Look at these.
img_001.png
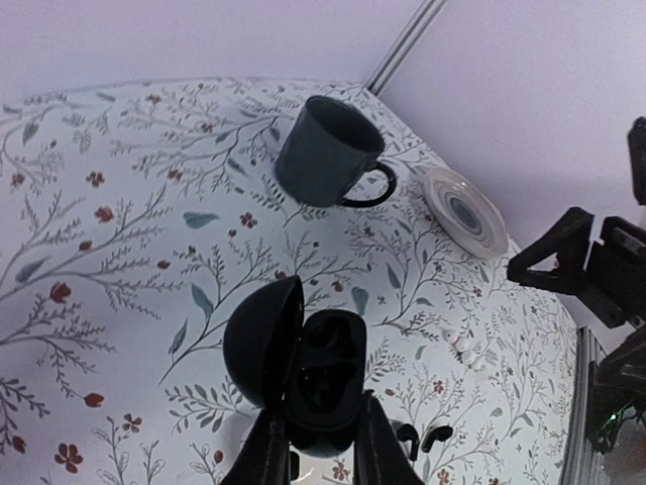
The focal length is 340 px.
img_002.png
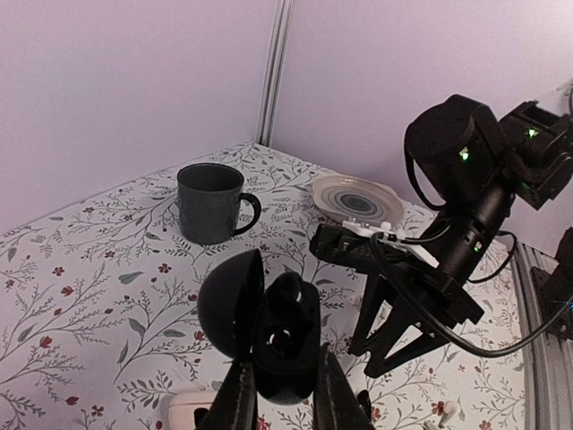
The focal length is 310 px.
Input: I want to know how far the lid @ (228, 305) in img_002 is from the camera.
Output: Estimated at 79 mm.
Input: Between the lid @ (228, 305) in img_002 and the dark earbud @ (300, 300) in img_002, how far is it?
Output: Approximately 28 mm.
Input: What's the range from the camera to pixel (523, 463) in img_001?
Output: About 279 mm.
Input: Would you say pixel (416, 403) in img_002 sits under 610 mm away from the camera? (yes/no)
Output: yes
